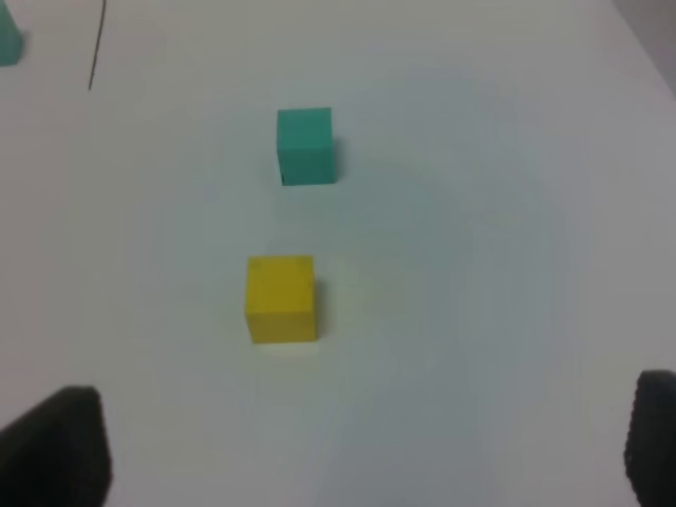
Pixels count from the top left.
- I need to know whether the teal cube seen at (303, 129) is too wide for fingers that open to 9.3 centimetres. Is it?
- No
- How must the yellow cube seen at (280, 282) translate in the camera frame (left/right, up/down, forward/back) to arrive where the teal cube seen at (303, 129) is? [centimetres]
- Right by 0.9 centimetres, up by 10.2 centimetres, forward by 7.0 centimetres
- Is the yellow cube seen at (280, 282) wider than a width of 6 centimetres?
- No
